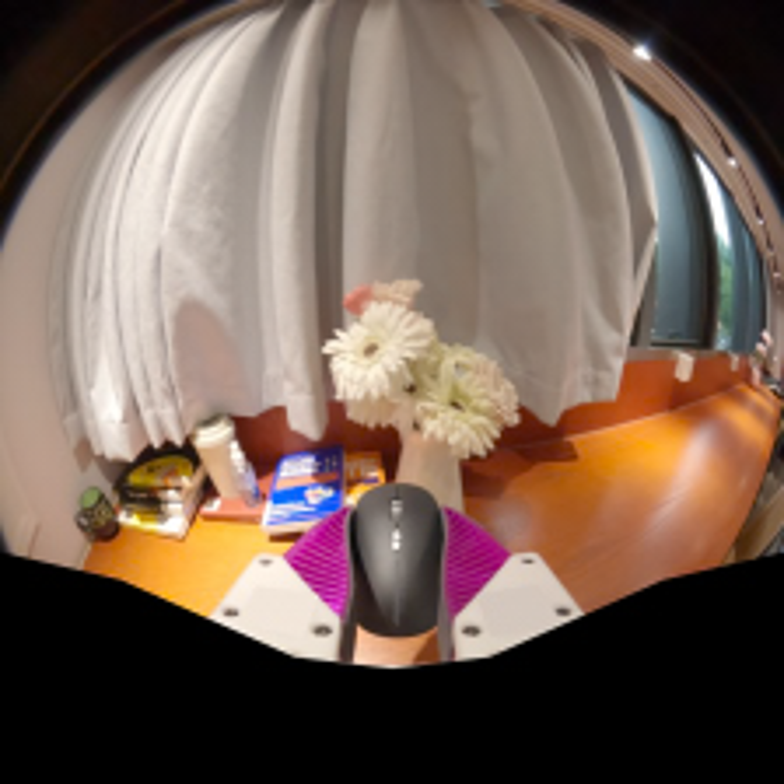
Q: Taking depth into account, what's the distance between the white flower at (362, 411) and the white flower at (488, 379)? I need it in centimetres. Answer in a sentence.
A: The estimated distance from the white flower at (488, 379) to the white flower at (362, 411) is 15.8 cm.
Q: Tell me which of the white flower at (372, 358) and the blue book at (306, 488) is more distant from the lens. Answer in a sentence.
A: In terms of distance to the camera, between the white flower at (372, 358) and the blue book at (306, 488) the larger belongs to the blue book.
